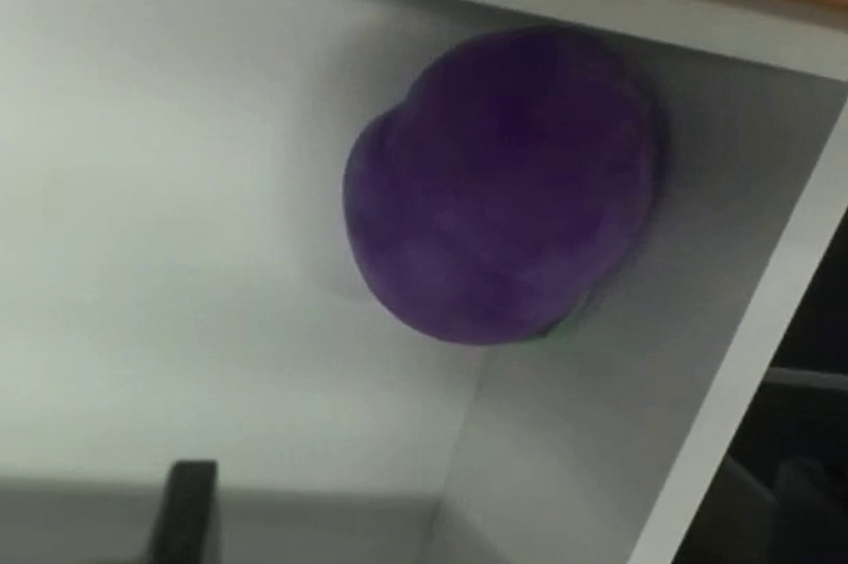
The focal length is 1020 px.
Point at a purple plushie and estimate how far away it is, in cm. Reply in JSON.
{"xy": [502, 171], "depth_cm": 23.0}
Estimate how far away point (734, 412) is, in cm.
23.8
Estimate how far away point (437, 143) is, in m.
0.23
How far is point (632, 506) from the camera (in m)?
0.26
